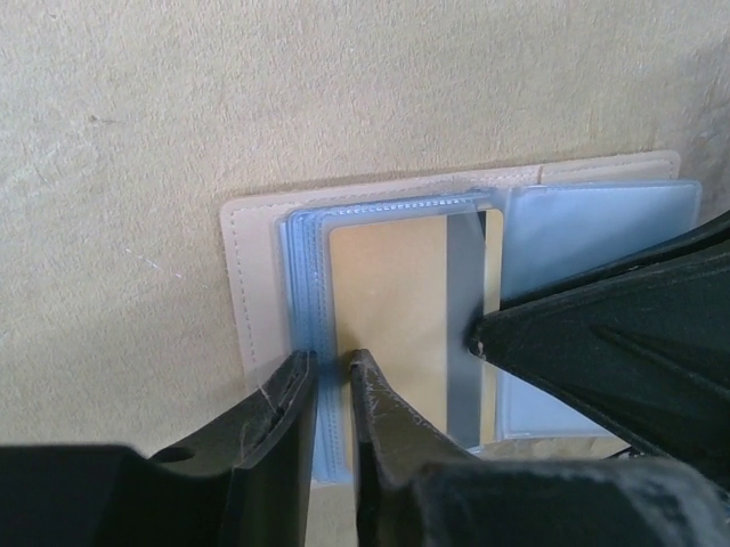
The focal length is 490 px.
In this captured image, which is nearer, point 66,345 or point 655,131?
point 66,345

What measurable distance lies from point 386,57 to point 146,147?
0.230 ft

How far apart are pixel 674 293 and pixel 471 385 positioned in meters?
0.069

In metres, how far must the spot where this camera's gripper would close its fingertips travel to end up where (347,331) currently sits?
0.011

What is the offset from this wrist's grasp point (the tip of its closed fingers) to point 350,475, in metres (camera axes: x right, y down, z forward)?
(0.005, 0.045, 0.024)

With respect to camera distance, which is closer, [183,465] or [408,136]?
[183,465]

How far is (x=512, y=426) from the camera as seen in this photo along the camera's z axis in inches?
6.99

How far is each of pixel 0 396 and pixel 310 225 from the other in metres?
0.099

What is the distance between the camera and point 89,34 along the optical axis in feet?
0.382

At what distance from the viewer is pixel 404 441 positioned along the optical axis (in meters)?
0.078

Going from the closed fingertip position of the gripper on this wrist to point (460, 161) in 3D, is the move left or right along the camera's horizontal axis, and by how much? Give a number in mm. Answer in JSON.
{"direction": "right", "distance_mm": 40}

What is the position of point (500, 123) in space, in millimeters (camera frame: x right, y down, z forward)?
(43, -47, 156)

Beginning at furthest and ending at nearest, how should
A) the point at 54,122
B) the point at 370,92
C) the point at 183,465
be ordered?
the point at 370,92, the point at 54,122, the point at 183,465

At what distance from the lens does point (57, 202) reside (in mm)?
124

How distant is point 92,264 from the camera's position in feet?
0.430

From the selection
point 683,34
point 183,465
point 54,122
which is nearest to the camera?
point 183,465

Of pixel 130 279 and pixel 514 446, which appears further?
pixel 514 446

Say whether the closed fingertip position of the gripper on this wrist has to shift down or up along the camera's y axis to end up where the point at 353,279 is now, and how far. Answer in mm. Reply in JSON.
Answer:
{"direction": "up", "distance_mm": 24}

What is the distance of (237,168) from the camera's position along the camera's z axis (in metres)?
0.135

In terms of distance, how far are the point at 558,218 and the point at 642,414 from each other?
0.063 metres

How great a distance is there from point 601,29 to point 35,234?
17.8 centimetres

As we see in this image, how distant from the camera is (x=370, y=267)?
15.0 centimetres

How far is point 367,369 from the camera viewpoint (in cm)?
12.1

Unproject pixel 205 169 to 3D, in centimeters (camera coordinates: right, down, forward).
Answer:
(-4.3, -2.8, 13.3)

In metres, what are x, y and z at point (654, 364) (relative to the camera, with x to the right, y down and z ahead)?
(0.077, 0.024, 0.131)

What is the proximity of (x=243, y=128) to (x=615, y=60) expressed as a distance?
0.123 m

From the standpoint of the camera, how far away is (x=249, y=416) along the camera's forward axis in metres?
0.089
